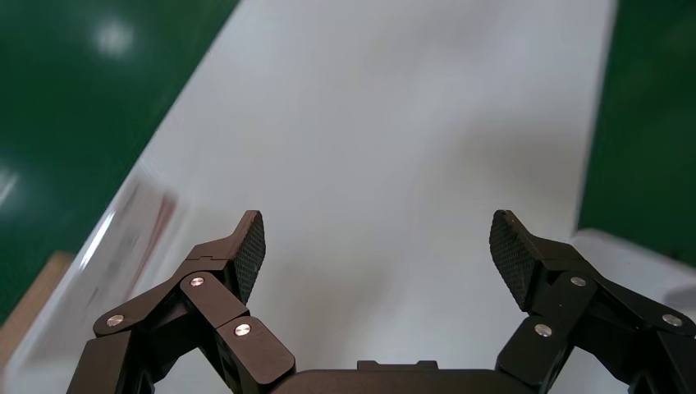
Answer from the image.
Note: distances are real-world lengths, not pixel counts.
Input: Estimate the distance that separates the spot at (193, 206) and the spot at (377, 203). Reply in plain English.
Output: About 208 mm apart.
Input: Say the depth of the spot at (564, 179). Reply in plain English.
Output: 456 mm or so.
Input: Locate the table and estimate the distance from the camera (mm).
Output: (395, 123), 454 mm
